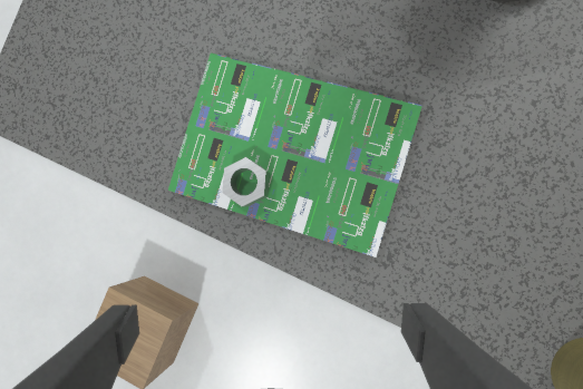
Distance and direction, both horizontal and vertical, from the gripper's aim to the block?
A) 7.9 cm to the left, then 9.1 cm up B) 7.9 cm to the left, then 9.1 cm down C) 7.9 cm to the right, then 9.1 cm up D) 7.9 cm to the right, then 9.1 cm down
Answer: B
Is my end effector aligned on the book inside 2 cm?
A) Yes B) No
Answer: B
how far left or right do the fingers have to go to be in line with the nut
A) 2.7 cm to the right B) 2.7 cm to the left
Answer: B
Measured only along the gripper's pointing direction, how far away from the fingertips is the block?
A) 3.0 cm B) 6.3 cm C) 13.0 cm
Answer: C
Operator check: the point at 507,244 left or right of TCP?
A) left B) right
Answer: B
